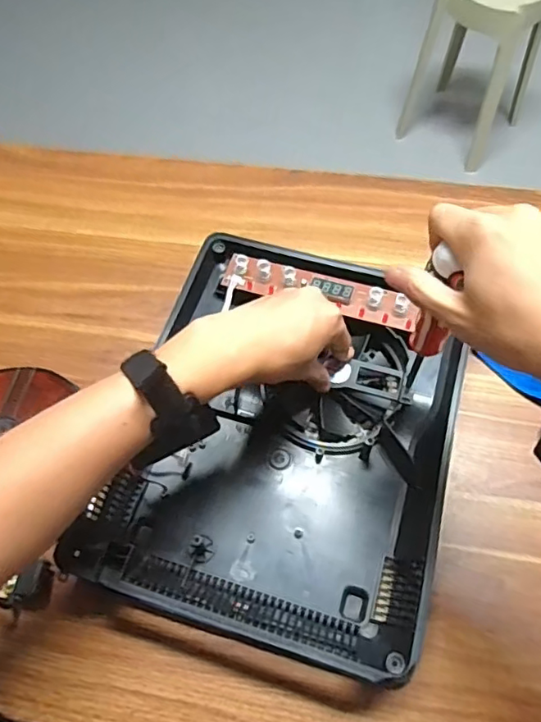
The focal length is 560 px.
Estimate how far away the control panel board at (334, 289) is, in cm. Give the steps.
Endpoints: (225, 268), (419, 316)
True span ~ 19.0 cm
Span in the image = sqrt((419 - 225)**2 + (316 - 268)**2) = 200 px
Depth = focal length * true span / span in the image = 560 * 19.0 / 200 = 53.2 cm
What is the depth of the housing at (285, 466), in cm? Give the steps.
Endpoints: (350, 263), (228, 637)
True span ~ 34.3 cm
Span in the image = sqrt((350 - 228)**2 + (637 - 263)**2) = 393 px
Depth = focal length * true span / span in the image = 560 * 34.3 / 393 = 48.9 cm
